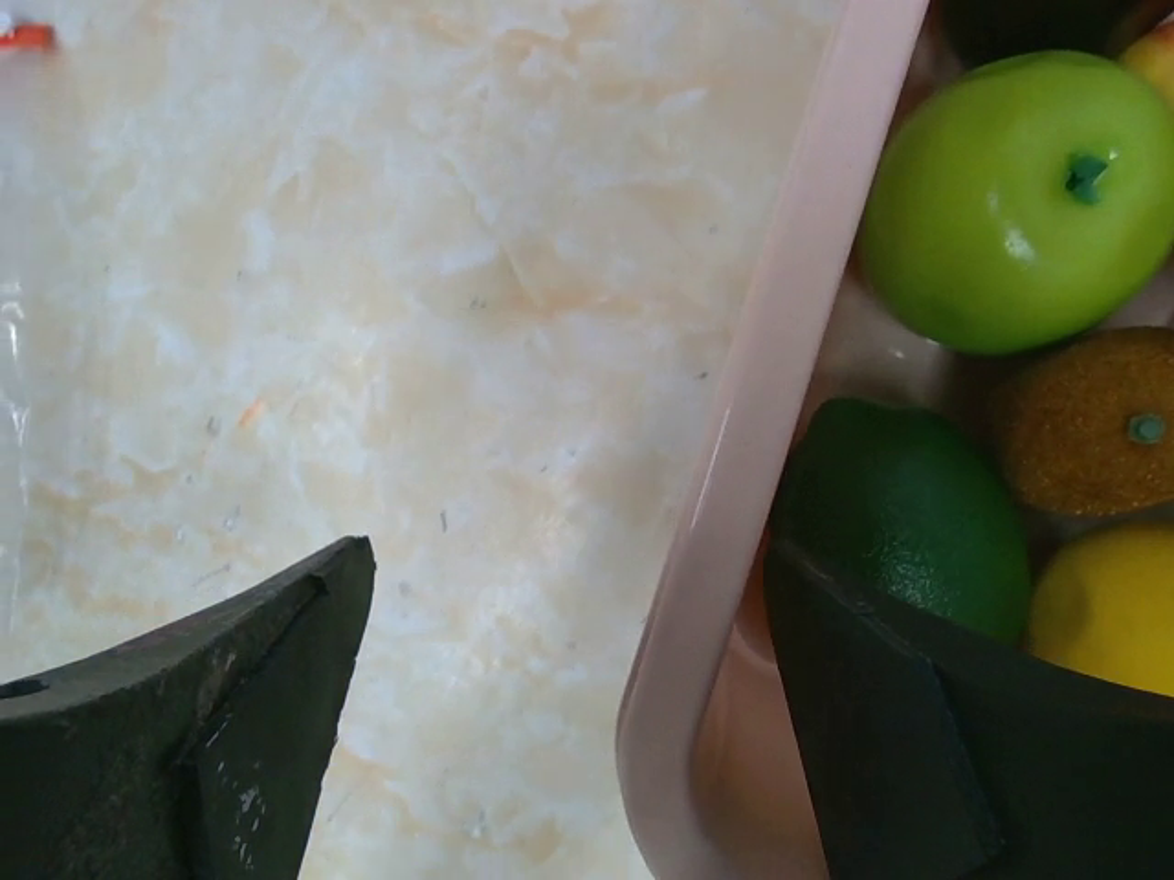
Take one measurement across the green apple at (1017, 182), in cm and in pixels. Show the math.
Actual span ≈ 7.0 cm
Endpoints: (1017, 57), (1017, 349)
Span in pixels = 349 − 57 = 292 px
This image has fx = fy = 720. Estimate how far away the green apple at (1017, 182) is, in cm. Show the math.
Distance = focal length × actual span ÷ span in pixels = 720 × 7.0 ÷ 292 = 17.3 cm
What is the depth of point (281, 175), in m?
0.281
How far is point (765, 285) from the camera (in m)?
0.123
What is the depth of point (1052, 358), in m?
0.187
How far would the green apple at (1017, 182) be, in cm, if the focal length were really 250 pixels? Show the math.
Distance = focal length × actual span ÷ span in pixels = 250 × 7.0 ÷ 292 = 6.0 cm
